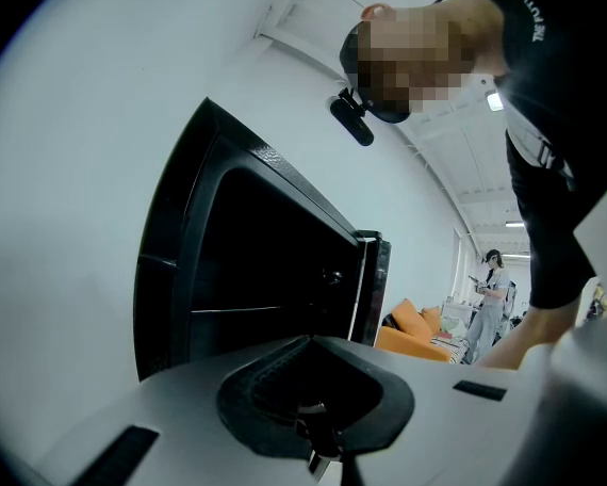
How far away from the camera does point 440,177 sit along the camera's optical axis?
1906 millimetres

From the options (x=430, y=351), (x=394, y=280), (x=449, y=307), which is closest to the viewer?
(x=430, y=351)

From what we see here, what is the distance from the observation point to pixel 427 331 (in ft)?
4.66

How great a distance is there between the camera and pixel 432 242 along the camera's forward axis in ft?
6.11

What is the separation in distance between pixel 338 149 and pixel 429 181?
166.2cm

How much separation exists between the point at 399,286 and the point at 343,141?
4.912 feet

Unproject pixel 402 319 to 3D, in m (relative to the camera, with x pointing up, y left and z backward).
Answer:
(-0.774, -1.014, -1.387)

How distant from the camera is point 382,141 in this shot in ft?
4.70

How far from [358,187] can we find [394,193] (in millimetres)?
528

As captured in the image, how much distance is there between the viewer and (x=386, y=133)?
4.823ft

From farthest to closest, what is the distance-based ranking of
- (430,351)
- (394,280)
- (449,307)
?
(449,307) → (394,280) → (430,351)

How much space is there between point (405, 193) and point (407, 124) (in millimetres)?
860

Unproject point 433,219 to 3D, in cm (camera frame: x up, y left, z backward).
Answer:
(36.4, -182.3, -188.1)

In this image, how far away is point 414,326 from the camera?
1.38 metres

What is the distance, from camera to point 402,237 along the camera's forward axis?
151.1 cm

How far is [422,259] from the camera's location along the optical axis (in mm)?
1720

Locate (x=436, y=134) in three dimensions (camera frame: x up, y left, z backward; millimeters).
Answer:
(1327, -1563, -1398)

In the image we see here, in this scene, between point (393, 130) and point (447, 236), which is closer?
point (393, 130)

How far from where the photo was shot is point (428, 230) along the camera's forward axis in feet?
5.90

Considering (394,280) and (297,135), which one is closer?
(297,135)

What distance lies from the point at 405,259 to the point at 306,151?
142.7 centimetres

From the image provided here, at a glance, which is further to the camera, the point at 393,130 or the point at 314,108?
the point at 393,130

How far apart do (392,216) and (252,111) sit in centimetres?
144.4
